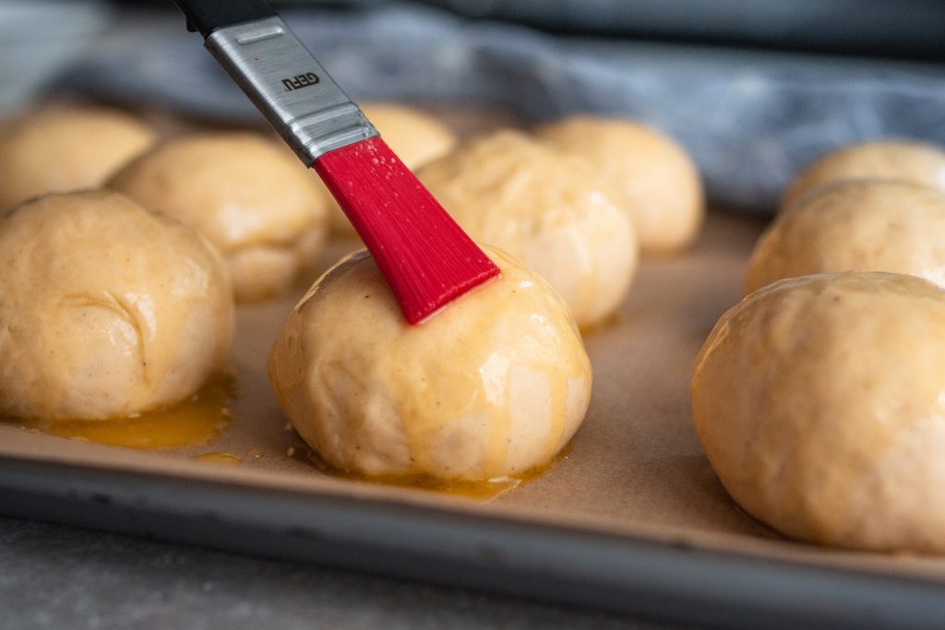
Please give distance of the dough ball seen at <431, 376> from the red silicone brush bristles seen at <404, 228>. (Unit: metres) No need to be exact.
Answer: Around 0.03 m
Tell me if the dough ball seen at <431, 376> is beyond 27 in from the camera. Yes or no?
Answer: No
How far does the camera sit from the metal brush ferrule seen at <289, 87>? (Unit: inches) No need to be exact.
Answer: Around 13 in
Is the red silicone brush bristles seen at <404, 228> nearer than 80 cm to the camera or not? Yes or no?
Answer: Yes
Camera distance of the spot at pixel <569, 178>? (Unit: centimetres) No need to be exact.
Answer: Around 44 cm
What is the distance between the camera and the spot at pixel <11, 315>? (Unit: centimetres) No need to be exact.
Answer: Around 36 cm
